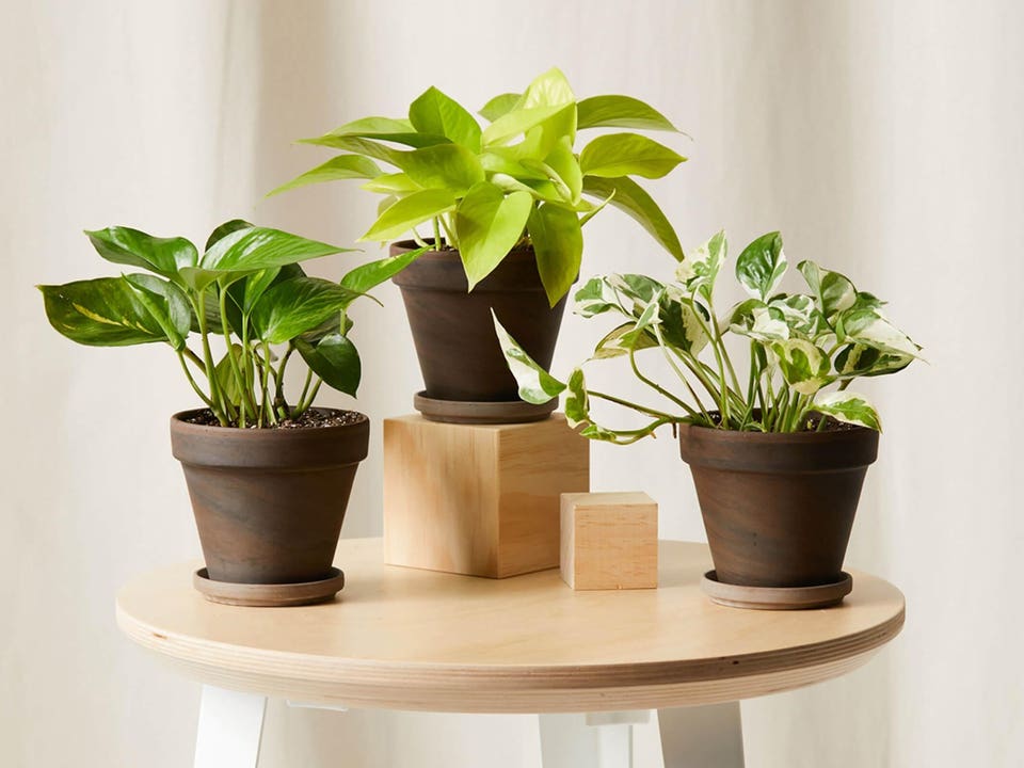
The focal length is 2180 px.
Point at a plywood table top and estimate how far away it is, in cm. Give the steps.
Pixel: (507, 640)
Edges: (123, 629), (885, 640)
Size in the image = sqrt((885 - 123)^2 + (640 - 629)^2) = 762 px
True size ≈ 44.5 cm
Depth = focal length * true size / size in the image = 2180 * 44.5 / 762 = 127.3 cm
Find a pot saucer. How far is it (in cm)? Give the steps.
Pixel: (776, 594)
Edges: (704, 593), (847, 594)
Size in the image = sqrt((847 - 704)^2 + (594 - 593)^2) = 143 px
True size ≈ 8.9 cm
Depth = focal length * true size / size in the image = 2180 * 8.9 / 143 = 135.7 cm
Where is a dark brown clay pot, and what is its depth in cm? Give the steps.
Pixel: (778, 501)
Edges: (697, 493), (857, 504)
Size in the image = sqrt((857 - 697)^2 + (504 - 493)^2) = 160 px
True size ≈ 9.9 cm
Depth = focal length * true size / size in the image = 2180 * 9.9 / 160 = 134.9 cm
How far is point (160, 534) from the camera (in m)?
1.944
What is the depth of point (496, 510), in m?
1.442
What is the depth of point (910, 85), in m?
1.871
